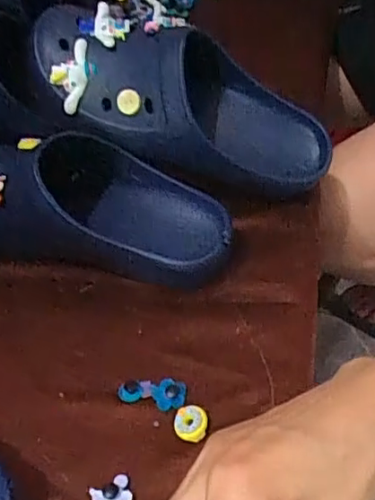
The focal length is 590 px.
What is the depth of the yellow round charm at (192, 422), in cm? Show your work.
Edge pixels: (190, 404), (190, 443)
Physical size: about 2.7 cm
Apparent size = 443 - 404 = 39 px
Distance = focal length * physical size / apparent size = 590 * 2.7 / 39 = 40.8 cm
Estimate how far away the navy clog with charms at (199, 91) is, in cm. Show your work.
Edge pixels: (34, 51), (330, 143)
Physical size: about 27.7 cm
Apparent size = sqrt((330 - 34)^2 + (143 - 51)^2) = 310 px
Distance = focal length * physical size / apparent size = 590 * 27.7 / 310 = 52.7 cm
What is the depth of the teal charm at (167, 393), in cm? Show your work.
Edge pixels: (152, 395), (186, 395)
Physical size: about 2.5 cm
Apparent size = 186 - 152 = 34 px
Distance = focal length * physical size / apparent size = 590 * 2.5 / 34 = 43.4 cm
